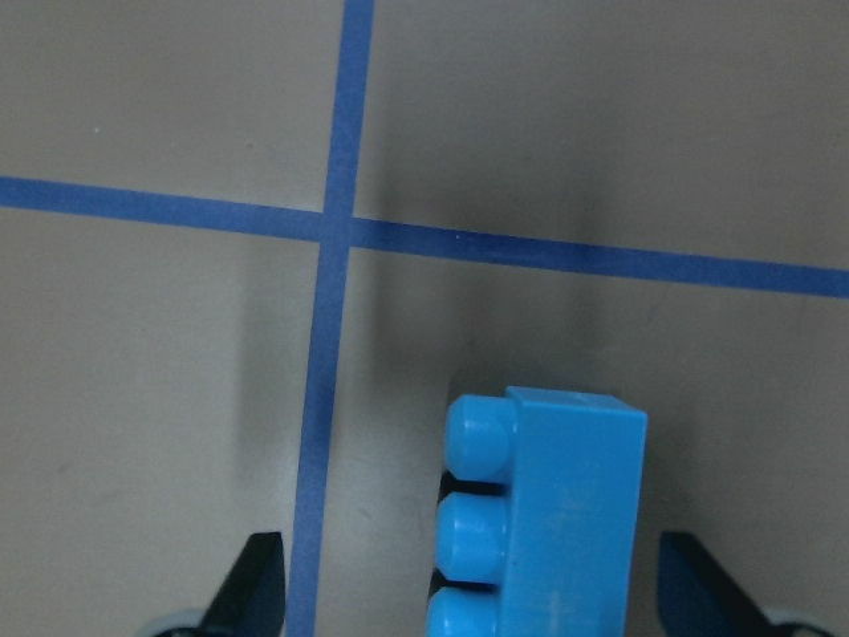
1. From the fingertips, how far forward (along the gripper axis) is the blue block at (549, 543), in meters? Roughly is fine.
Around 0.02m to go.
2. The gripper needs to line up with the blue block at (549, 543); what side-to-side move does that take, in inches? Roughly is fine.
From here, 1in right.
